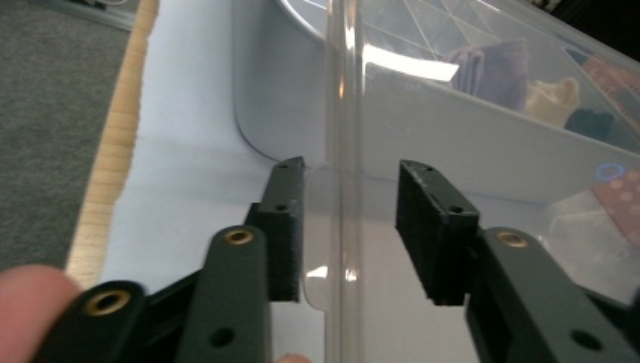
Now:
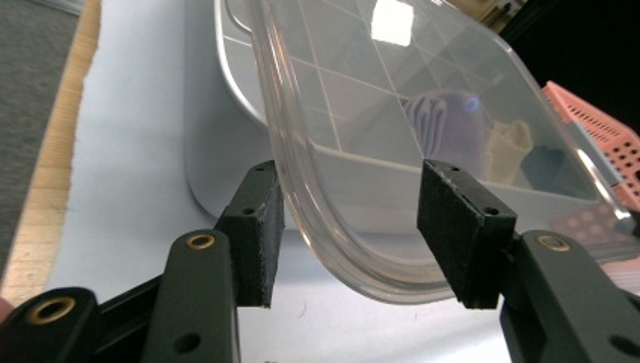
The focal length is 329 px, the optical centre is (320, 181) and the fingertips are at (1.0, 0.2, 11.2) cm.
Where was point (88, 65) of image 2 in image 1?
[150, 30]
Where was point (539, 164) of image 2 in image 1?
[585, 125]
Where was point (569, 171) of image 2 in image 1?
[620, 134]
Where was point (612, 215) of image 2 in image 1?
out of view
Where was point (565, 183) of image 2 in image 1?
[617, 140]
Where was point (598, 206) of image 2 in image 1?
out of view
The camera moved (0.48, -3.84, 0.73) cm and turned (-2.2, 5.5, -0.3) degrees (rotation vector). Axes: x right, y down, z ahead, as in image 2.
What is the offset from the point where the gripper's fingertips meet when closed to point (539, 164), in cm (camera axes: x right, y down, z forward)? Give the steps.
In image 1: (585, 125)
Lens distortion: small
Without the rotation = (585, 125) rotated by (2.2, -5.5, 0.3) degrees = (538, 117)
Parallax in y = 117 − 164 = -47 px
Pixels from centre = 117 − 181 = -64 px
Depth = (focal length × move down − pixels from centre × move ahead) / parallax = (329 × (-3.84) − (-64) × 0.73) / (-47) = (-1263.36 − (-46.72)) / (-47) = -1216.64 / (-47) = 25.9 cm
Right of the camera ≈ 17.4 cm
Down from the camera ≈ -1.4 cm
Offset = (right, down, depth) − fingertips = (17.4, -1.4, 25.9) − (1.0, 0.2, 11.2) = (16.4, -1.6, 14.7) cm
Between the fingers? no
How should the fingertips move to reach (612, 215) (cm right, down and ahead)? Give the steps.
In image 1: out of view, so can't triangulate
Depth by eye ≈ 24.3 cm
Right of the camera ≈ 21.8 cm
Down from the camera ≈ 2.5 cm
Offset = (right, down, depth) − fingertips = (21.8, 2.5, 24.3) − (1.0, 0.2, 11.2) = (20.8, 2.3, 13.1) cm
Between the fingers? no
